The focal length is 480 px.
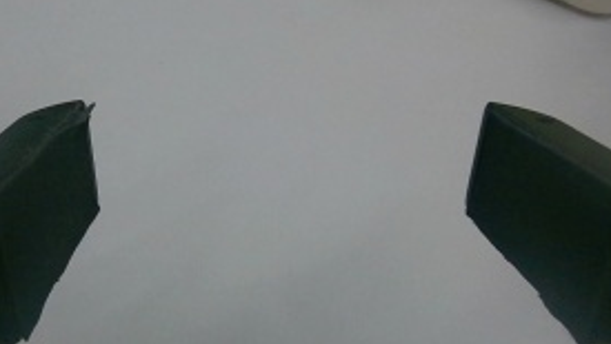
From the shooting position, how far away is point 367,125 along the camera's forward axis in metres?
0.254

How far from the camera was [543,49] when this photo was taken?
337 mm

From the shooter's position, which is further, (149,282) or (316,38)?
(316,38)

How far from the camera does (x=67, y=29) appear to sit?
0.916ft

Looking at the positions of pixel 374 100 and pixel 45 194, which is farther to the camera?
pixel 374 100

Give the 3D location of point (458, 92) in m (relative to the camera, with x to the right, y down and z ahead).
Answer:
(0.087, -0.046, 0.287)

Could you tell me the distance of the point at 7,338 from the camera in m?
0.069

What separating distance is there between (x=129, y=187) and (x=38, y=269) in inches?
5.20

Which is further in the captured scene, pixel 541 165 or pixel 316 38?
pixel 316 38

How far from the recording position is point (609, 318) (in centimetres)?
7.9

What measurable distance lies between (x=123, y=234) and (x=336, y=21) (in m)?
0.214

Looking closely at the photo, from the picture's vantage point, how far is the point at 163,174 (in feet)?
0.689

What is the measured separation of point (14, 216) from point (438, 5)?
13.98 inches

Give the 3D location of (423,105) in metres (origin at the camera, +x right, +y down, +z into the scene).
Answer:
(0.064, -0.037, 0.273)

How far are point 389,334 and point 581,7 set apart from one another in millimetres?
325

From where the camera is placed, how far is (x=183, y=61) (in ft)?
0.897

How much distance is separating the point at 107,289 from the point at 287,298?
6.5cm

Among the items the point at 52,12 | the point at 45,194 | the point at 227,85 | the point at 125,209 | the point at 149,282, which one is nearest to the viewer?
the point at 45,194

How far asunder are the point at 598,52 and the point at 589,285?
32.0 cm

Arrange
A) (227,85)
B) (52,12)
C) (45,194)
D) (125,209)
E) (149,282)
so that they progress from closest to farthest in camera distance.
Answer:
(45,194), (149,282), (125,209), (227,85), (52,12)

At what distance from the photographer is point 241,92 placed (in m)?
0.259

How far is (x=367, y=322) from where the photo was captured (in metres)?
0.176

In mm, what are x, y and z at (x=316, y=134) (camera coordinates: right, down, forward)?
(5, -19, 244)
